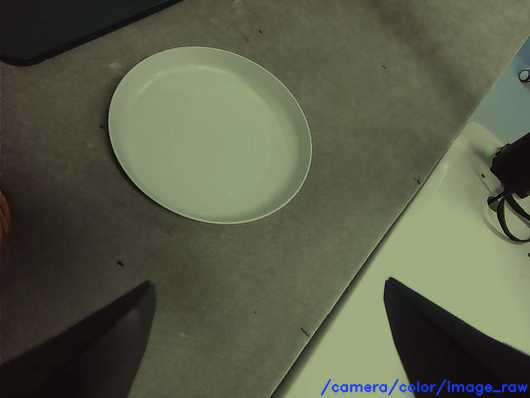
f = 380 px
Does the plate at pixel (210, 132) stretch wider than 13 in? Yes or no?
No
